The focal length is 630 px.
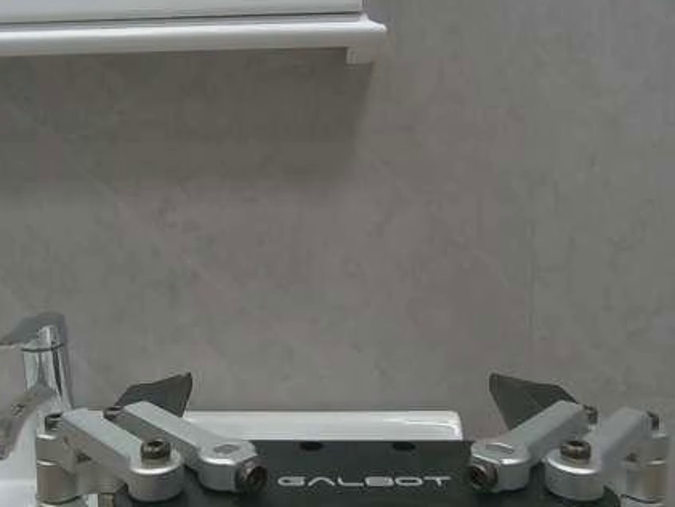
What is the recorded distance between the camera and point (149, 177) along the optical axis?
64.2 cm

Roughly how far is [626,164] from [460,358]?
264 millimetres

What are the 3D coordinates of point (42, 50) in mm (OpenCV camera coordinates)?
(-253, -174, 517)

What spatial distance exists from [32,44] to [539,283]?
1.764 feet

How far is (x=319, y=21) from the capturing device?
51.8 centimetres

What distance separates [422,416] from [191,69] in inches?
16.96

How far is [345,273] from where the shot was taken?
0.661 m

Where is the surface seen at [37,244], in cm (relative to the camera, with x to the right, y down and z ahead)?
(-32.1, -1.0, 65.0)

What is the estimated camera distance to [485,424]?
68.9cm

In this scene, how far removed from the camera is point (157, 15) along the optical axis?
51.3 centimetres

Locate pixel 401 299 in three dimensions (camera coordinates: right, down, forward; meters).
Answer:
(0.066, 0.048, 0.667)

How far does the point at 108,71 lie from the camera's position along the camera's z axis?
2.054ft

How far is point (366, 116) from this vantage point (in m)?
0.639

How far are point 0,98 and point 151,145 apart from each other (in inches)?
6.49

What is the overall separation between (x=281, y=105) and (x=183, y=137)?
0.106 m

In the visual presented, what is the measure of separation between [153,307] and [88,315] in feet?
0.233

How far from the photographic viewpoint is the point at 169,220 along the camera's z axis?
2.129 feet

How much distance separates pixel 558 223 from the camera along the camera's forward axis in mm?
658
